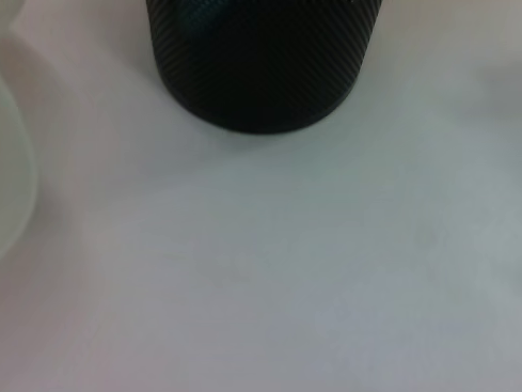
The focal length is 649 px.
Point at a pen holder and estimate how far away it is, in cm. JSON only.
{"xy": [262, 9], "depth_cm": 18.1}
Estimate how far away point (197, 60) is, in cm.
20.8
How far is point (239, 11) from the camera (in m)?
0.182
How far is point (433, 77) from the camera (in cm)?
25.6
